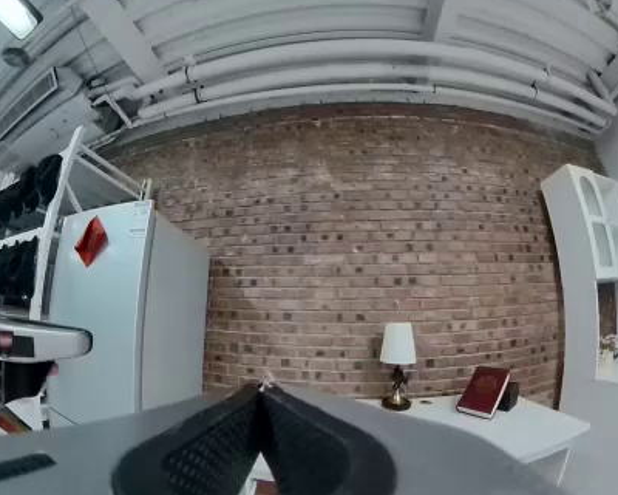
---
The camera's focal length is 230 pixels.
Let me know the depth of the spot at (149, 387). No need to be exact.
The range from the camera to the spot at (149, 387) is 58 cm.
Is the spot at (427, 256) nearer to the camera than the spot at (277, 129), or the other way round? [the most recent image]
In the depth comparison of the spot at (277, 129) and the spot at (427, 256), the closer one is the spot at (427, 256).
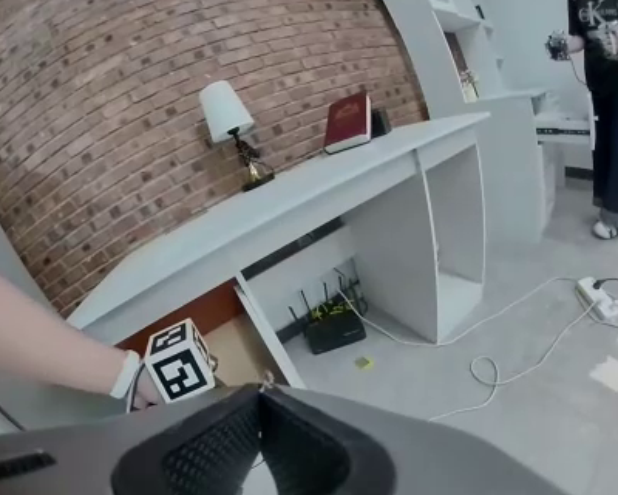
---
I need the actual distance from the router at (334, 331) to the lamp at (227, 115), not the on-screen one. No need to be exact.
The Euclidean distance from the router at (334, 331) to the lamp at (227, 115) measures 95 cm.
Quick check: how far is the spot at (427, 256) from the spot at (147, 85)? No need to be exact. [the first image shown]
The straight-line distance between the spot at (427, 256) and the spot at (147, 85) is 197 cm.
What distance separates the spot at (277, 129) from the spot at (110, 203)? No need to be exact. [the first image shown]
The spot at (277, 129) and the spot at (110, 203) are 126 cm apart.
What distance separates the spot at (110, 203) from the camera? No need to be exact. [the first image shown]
The camera sees the spot at (110, 203) at a depth of 123 cm.
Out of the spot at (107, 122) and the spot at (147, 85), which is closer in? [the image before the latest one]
Comparing how far the spot at (107, 122) and the spot at (147, 85) are from the camera, the nearer is the spot at (147, 85).
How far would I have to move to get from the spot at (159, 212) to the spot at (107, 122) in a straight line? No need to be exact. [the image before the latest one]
distance from the spot at (159, 212) to the spot at (107, 122) is roughly 105 cm
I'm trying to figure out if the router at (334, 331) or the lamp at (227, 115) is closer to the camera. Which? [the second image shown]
In the comparison between the router at (334, 331) and the lamp at (227, 115), the closer to the camera is the lamp.
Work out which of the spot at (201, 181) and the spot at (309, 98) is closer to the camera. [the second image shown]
Between the spot at (201, 181) and the spot at (309, 98), the one more in the foreground is the spot at (201, 181).
